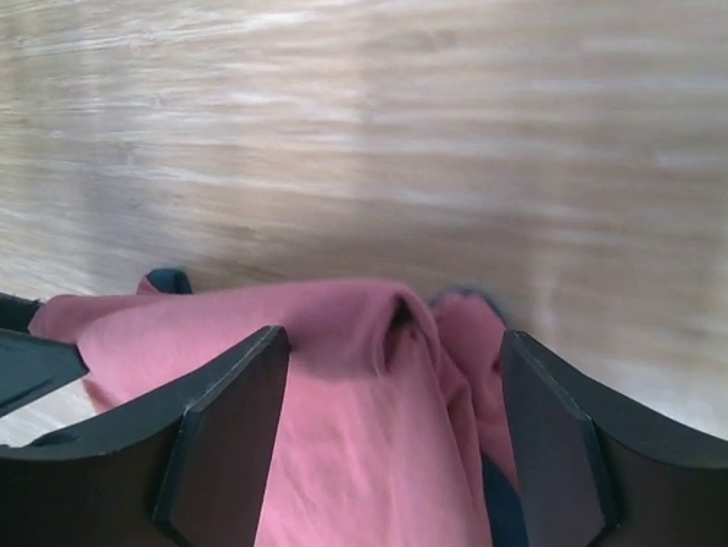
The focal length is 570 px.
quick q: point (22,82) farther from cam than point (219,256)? yes
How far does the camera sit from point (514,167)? about 6.7 inches
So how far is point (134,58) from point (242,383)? about 8.7 inches
